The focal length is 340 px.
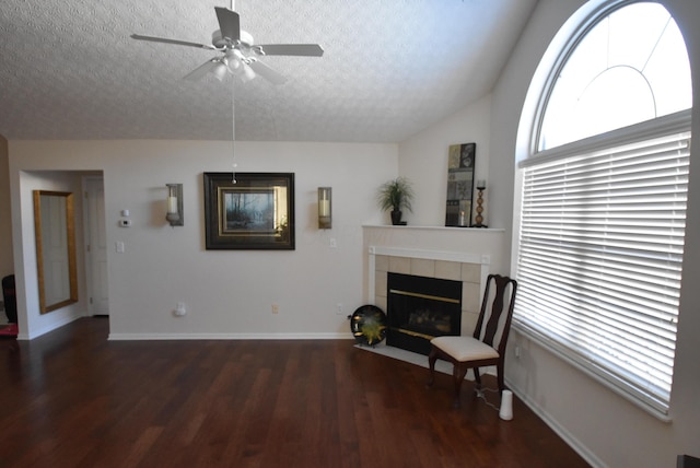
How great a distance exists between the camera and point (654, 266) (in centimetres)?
167

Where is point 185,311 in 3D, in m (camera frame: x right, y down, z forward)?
(-1.96, 0.92, 4.00)

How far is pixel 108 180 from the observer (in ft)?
12.8

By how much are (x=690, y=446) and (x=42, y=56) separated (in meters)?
4.67

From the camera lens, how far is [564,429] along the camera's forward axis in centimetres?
224

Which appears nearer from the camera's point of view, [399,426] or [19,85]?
[399,426]

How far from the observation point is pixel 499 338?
299cm

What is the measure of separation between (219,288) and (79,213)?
2466 mm

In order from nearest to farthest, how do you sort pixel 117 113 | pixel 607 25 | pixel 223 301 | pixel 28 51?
pixel 607 25 → pixel 28 51 → pixel 117 113 → pixel 223 301

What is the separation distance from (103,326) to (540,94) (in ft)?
18.5

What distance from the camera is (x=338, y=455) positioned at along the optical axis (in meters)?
2.08

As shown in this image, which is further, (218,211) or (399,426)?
(218,211)

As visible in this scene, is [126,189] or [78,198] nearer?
[126,189]

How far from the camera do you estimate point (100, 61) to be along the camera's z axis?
2.70m

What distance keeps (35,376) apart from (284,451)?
2650 millimetres

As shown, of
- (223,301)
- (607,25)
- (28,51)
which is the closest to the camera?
(607,25)

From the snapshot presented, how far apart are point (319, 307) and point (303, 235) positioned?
0.90 metres

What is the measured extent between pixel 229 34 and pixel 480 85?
8.09ft

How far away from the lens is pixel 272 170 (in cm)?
396

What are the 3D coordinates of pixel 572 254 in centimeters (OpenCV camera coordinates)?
(149, 14, 225)

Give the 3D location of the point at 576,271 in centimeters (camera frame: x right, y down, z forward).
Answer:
(149, 25, 221)

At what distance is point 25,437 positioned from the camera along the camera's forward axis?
2.24m

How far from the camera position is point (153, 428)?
2.34 meters
